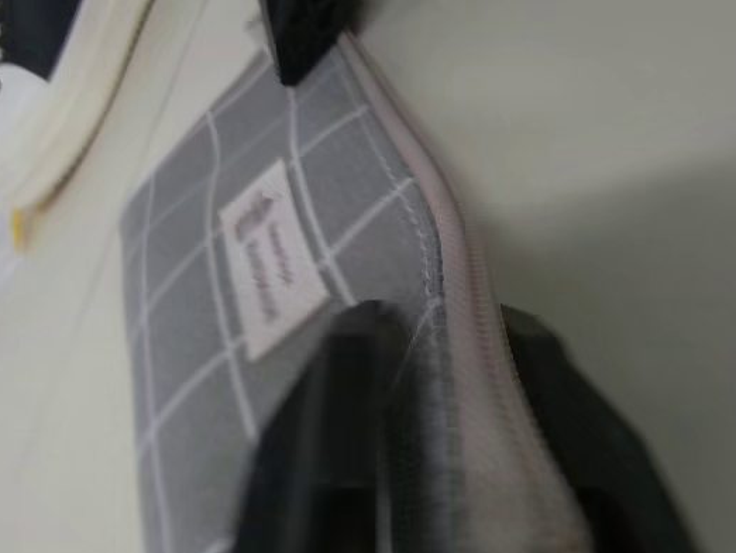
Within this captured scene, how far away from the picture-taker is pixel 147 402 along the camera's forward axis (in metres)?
0.15

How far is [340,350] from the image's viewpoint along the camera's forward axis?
8.2cm

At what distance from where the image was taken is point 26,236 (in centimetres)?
39.2

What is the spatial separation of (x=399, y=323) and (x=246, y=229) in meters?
0.07

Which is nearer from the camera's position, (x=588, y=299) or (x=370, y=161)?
(x=588, y=299)

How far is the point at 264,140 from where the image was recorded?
167 millimetres

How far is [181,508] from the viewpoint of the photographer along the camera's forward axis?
0.13 meters

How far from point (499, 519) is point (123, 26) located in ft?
1.35

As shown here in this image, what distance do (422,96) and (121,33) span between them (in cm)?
32.2

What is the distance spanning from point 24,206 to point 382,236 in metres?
0.38

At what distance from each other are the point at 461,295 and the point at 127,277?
0.477 feet

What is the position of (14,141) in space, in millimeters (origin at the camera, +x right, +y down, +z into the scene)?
(-231, -88, 363)

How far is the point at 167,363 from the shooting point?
150mm

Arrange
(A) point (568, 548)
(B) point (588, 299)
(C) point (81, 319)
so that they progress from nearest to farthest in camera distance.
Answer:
(A) point (568, 548)
(B) point (588, 299)
(C) point (81, 319)

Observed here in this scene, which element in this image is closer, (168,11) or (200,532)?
(200,532)

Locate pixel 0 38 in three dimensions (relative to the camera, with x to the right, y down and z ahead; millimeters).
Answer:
(-229, -148, 345)

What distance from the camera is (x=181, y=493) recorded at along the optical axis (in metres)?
0.13

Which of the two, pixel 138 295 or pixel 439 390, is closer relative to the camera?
pixel 439 390

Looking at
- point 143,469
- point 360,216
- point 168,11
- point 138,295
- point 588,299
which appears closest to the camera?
point 588,299

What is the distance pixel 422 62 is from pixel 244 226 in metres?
0.06

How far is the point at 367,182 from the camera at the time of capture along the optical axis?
122 mm

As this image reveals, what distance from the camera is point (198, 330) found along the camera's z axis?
14.6cm

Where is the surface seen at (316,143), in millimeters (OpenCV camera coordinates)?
(-13, -35, 145)
